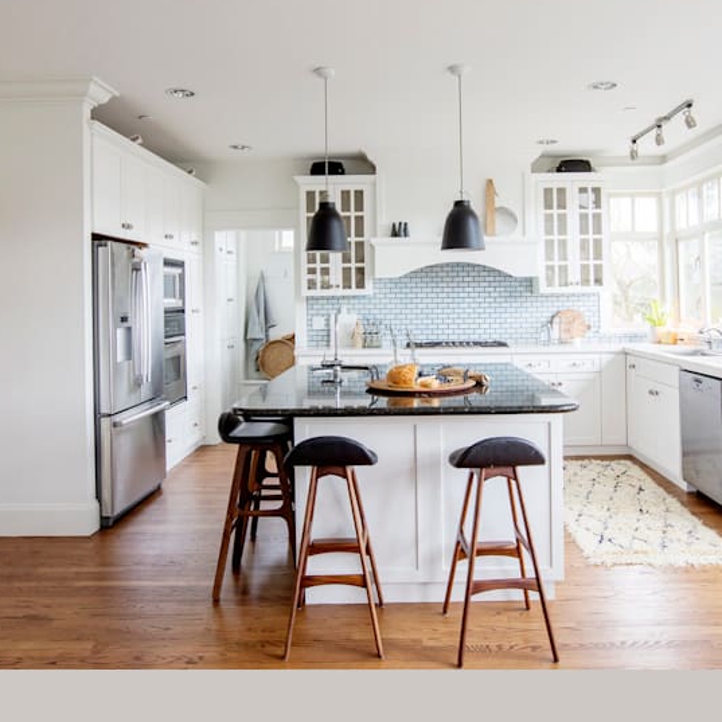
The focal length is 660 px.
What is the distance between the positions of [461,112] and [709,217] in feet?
7.88

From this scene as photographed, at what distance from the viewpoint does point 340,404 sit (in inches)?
111

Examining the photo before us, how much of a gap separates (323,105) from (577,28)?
187 centimetres

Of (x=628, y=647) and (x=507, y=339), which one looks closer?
(x=628, y=647)

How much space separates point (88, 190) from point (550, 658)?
3.49 metres

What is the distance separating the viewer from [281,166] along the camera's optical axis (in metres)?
6.25

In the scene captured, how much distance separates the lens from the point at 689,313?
19.1 feet

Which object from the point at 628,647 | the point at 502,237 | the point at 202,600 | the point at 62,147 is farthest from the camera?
the point at 502,237

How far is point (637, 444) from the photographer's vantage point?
5.31 metres

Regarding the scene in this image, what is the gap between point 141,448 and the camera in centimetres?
453

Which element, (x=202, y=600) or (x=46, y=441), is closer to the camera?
(x=202, y=600)

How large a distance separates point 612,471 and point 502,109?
2.80 m

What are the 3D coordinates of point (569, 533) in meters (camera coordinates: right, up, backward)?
(1.17, -0.96, -3.72)

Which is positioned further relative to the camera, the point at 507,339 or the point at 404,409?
the point at 507,339

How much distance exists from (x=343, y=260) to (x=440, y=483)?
343 cm

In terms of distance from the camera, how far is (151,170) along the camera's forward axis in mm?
4968

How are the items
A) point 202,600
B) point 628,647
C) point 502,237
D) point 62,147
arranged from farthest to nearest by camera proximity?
point 502,237 → point 62,147 → point 202,600 → point 628,647

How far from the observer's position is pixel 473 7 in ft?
9.52

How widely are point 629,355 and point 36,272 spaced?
4.40 metres

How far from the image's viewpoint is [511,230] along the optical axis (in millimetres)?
5887

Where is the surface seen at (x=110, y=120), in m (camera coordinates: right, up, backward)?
(-1.81, 1.75, -4.85)

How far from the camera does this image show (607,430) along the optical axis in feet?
18.1

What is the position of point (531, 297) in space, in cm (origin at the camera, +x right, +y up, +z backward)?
(160, 59, -611)
